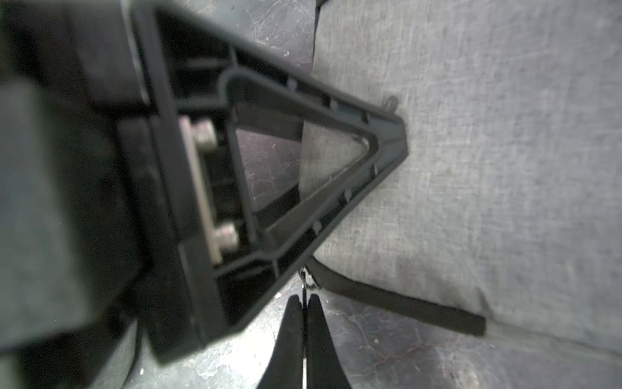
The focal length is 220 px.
[request] Range to the spot at pixel column 516, row 346? Use centimetres.
[reply] 8.6
[request] How much more distant than the spot at pixel column 415, row 155 is the spot at pixel column 280, row 30? Use centimetres.
[reply] 5.5
[request] Checking: how far is the spot at pixel column 418, row 376 from my camera right now? Use centimetres.
[reply] 9.6
[request] From the camera, how far is the spot at pixel column 266, row 185? Use centimetres.
[reply] 13.5
